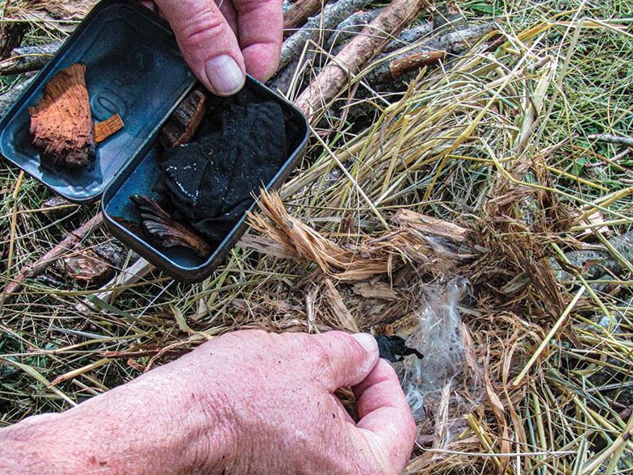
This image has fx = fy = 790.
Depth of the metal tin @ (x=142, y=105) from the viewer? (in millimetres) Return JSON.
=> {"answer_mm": 426}
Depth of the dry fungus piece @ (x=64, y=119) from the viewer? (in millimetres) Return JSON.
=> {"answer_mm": 402}
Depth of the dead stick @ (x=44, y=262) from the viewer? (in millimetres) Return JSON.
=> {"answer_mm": 431}
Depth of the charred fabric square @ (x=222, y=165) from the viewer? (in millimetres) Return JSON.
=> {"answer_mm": 392}
